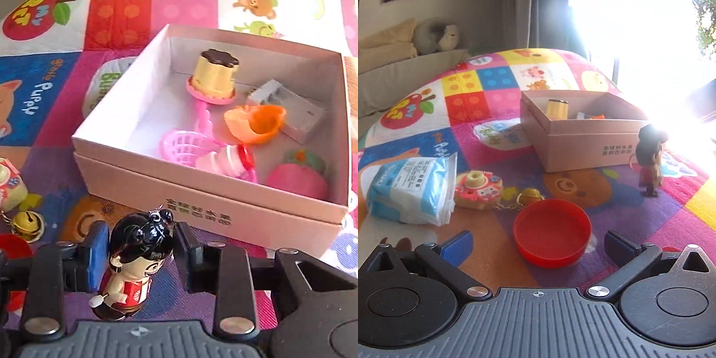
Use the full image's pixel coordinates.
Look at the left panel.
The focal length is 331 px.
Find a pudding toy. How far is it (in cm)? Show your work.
Location: (213, 72)
Edges: (194, 71), (234, 78)
Span in pixels = √((234 - 194)² + (78 - 71)²) = 41 px
Real span ≈ 4.2 cm
Distance from the camera = focal length × real span / span in pixels = 331 × 4.2 / 41 = 33.9 cm
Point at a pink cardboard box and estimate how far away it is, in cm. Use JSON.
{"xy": [207, 201], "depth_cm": 21.5}
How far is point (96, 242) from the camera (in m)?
0.109
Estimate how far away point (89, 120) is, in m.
0.249
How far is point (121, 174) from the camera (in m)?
0.237
